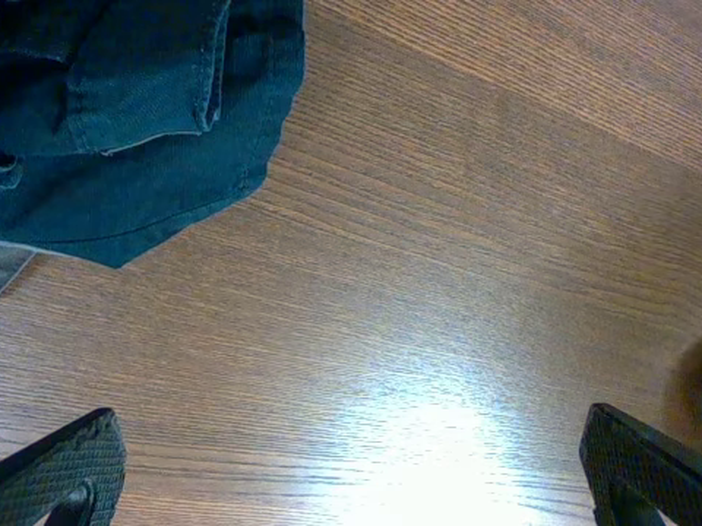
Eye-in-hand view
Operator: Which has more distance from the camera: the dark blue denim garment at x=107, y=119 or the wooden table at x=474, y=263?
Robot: the wooden table
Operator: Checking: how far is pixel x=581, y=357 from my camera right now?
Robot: It's about 324 mm away.
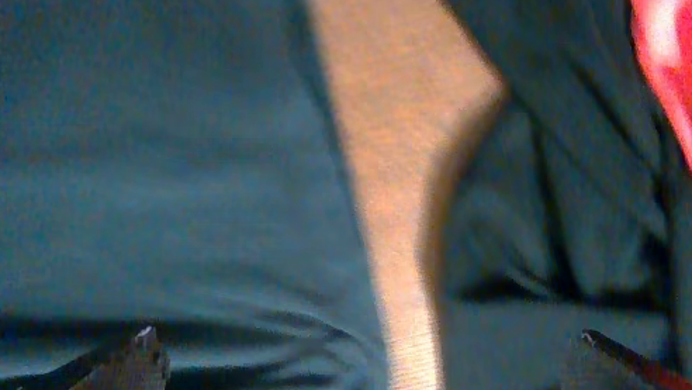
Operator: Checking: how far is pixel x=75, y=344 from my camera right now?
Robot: It's about 230 mm away.
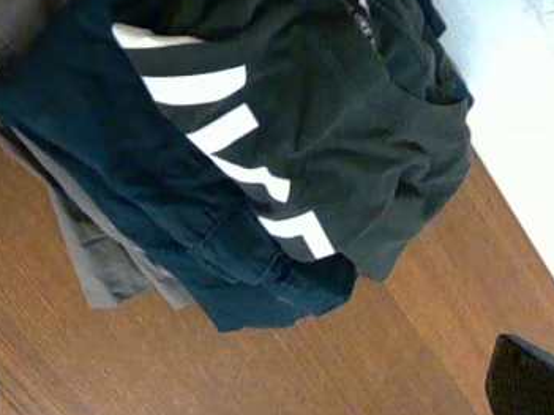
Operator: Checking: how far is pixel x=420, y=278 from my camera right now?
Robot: It's about 461 mm away.
